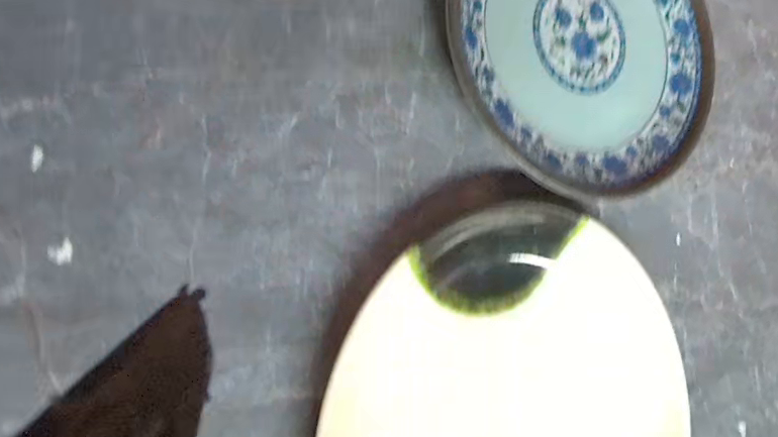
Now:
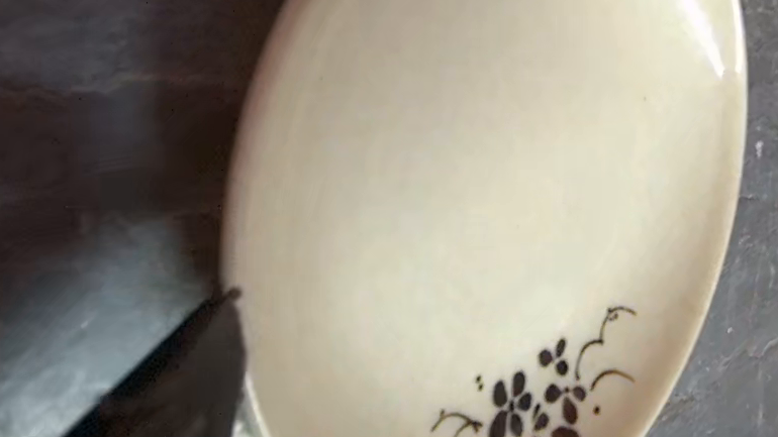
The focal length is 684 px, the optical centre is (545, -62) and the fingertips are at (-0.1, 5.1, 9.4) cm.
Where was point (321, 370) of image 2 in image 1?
out of view
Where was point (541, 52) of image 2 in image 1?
[508, 361]
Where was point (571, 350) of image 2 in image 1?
out of view
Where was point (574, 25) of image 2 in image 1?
[537, 335]
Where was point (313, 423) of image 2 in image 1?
out of view
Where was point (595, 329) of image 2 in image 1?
out of view
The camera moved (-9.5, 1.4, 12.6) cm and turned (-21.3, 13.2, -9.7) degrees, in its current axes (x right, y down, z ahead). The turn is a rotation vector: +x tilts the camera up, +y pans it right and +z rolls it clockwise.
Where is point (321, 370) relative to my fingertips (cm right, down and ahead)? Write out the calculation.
Same point in image 1: out of view, so can't triangulate
Depth by eye ~ 12.0 cm
Right of the camera ~ -3.9 cm
Down from the camera ~ 7.1 cm
Offset = (right, down, depth) - fingertips = (-3.9, 7.1, 12.0) - (-0.1, 5.1, 9.4) = (-3.8, 2.0, 2.6) cm
If I closed now, would that point be between the fingertips? no
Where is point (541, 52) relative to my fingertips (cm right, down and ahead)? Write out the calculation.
Same point in image 1: (508, 361)
Lens distortion: small
Without the rotation = (508, 361) rotated by (21.3, -13.2, 9.7) degrees = (315, 52)
Shift in x = 315 - 541 = -226 px
Pixels from centre = 315 - 545 = -230 px
Depth = (focal length * move right - pixels from centre * move ahead) / shift = (684 * (-9.5) - (-230) * 12.6) / (-226) = (-6498 - (-2898)) / (-226) = -3600 / (-226) = 15.9 cm
Right of the camera ~ -0.1 cm
Down from the camera ~ 2.5 cm
Offset = (right, down, depth) - fingertips = (-0.1, 2.5, 15.9) - (-0.1, 5.1, 9.4) = (0.0, -2.6, 6.5) cm
If I closed now, would that point be between the fingertips? no
